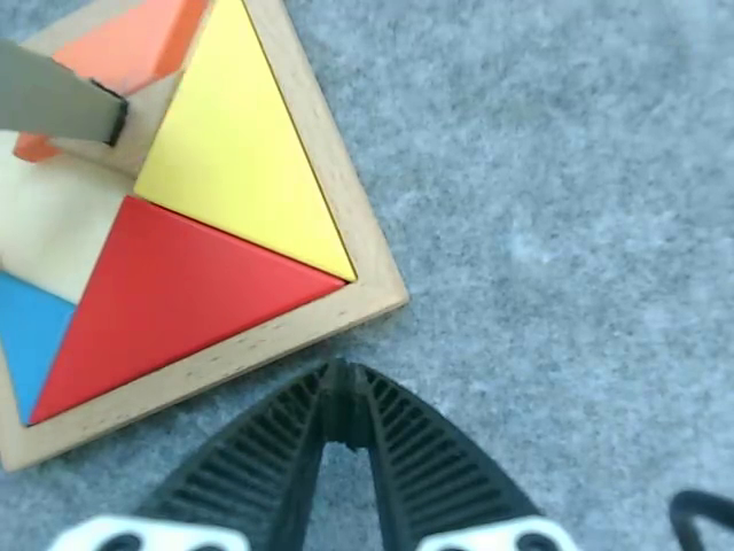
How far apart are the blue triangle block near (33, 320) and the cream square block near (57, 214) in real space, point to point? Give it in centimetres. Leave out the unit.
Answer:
3.3
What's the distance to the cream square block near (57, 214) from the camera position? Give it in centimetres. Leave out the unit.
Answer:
15.5
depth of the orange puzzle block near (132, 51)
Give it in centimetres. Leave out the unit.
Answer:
14.9
